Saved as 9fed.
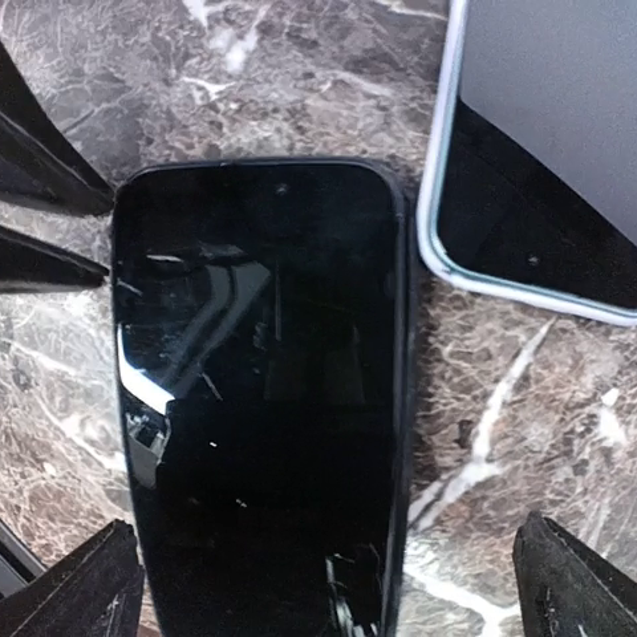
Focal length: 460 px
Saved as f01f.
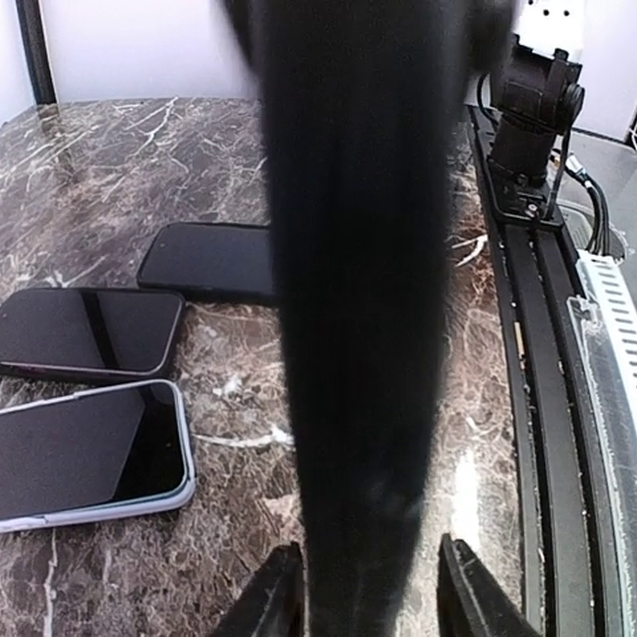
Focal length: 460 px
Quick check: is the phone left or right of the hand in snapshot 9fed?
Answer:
right
